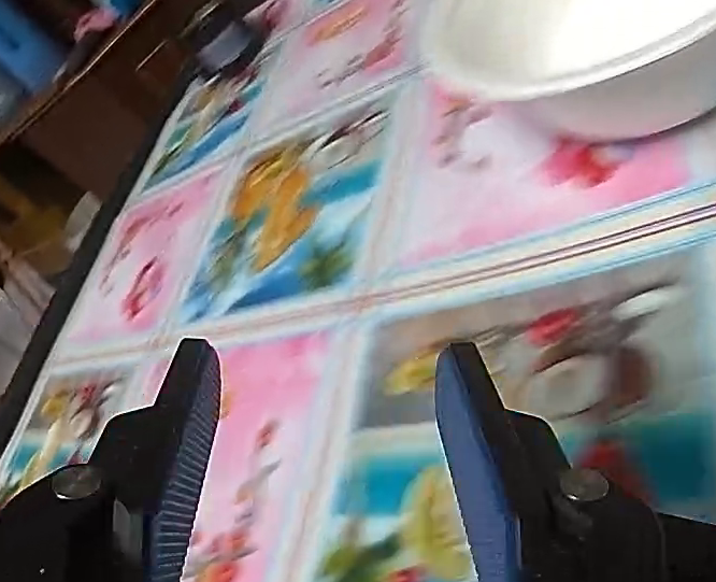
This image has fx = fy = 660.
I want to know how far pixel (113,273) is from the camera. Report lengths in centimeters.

Approximately 43.7 cm.

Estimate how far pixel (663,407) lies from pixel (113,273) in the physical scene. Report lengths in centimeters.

Approximately 37.6 cm.

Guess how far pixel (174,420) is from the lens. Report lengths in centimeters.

Approximately 9.9 cm.

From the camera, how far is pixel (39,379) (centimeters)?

Approximately 42.1 cm.

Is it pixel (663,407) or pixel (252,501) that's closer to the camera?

Pixel (663,407).

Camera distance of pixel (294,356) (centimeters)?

Approximately 26.2 cm.

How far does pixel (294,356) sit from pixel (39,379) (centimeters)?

Approximately 25.3 cm.

